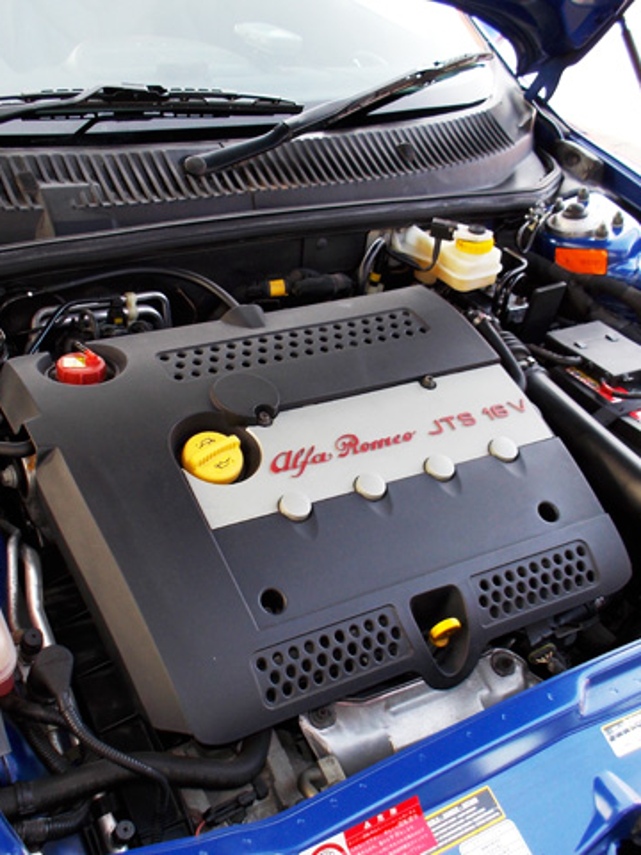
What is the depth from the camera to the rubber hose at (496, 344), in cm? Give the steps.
Edge pixels: (473, 311), (527, 385)
Real size parallel to the image plane ≈ 13.4 cm
Apparent size = √((527 - 473)² + (385 - 311)²) = 92 px
Focal length ≈ 950 px
Depth = focal length × real size / apparent size = 950 × 13.4 / 92 = 138.4 cm
